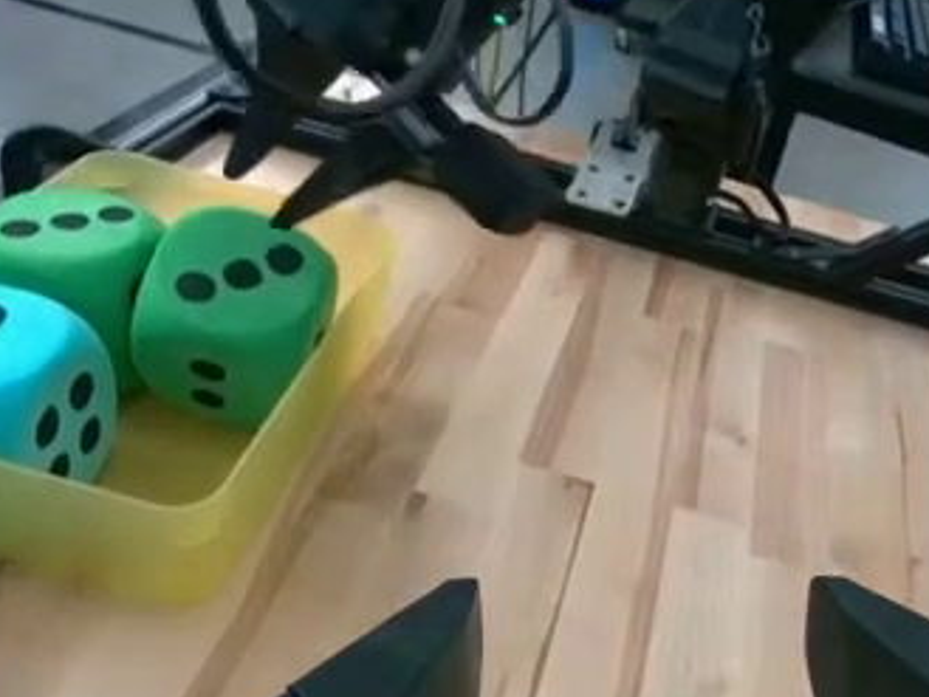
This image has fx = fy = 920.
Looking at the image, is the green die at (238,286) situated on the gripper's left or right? left
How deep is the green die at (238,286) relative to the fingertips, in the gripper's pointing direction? around 32.8 cm
